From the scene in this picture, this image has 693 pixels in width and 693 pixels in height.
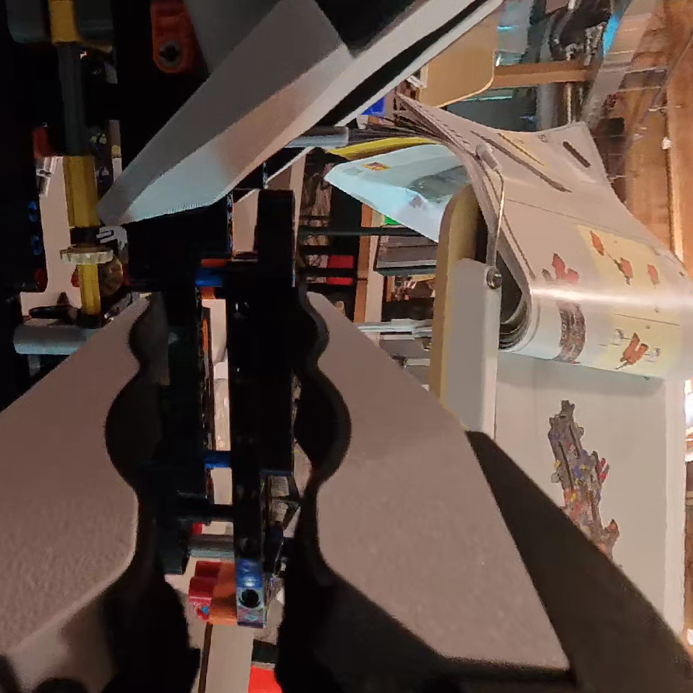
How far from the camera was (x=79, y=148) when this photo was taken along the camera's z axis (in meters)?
0.132

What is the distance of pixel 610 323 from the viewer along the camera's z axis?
410 mm

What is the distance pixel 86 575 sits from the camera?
2.59 inches

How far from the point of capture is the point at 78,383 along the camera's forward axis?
9.5cm

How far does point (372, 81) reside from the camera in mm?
157

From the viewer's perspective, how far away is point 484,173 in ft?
1.309
